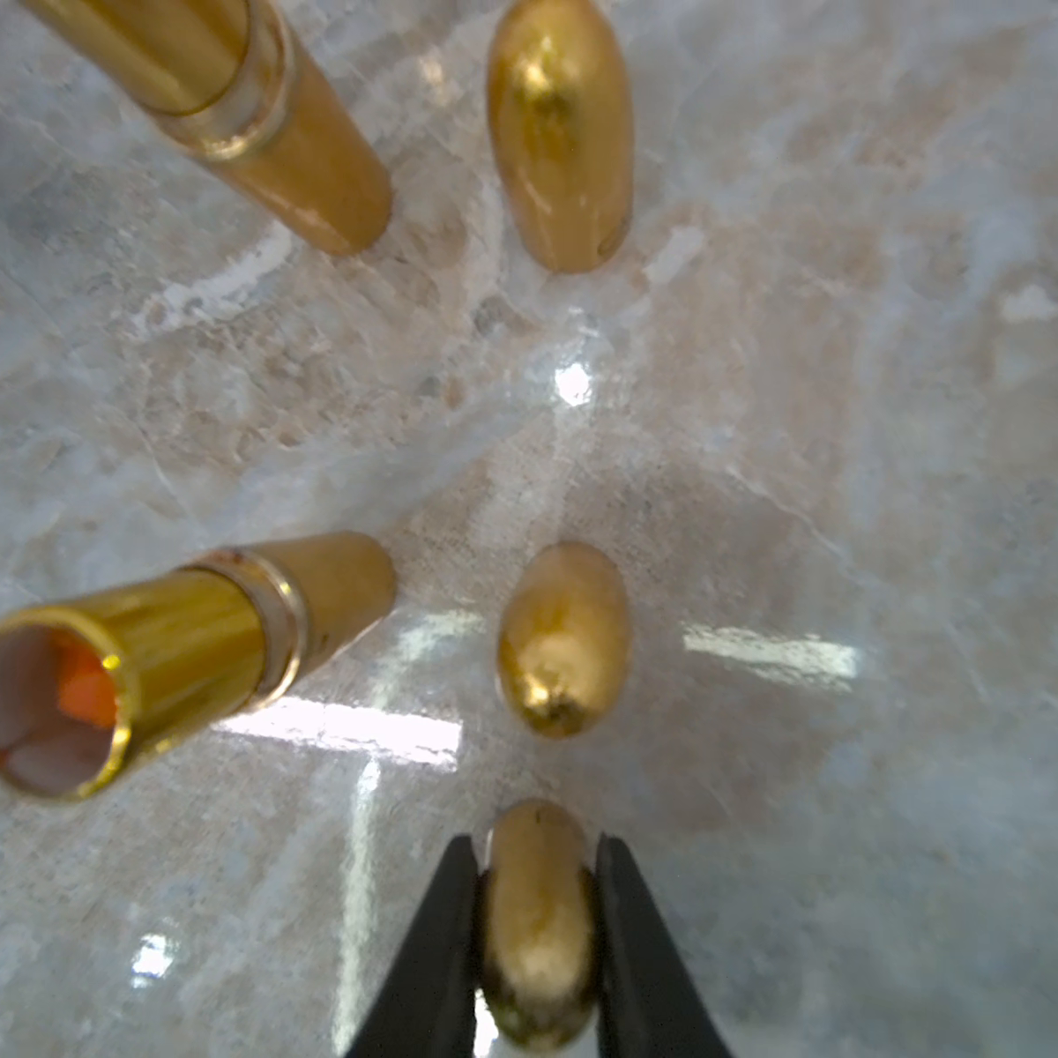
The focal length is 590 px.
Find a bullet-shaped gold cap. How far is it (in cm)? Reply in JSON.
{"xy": [539, 926], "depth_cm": 6.8}
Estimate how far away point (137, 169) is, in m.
0.107
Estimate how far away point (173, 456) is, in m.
0.110
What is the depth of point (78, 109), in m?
0.107
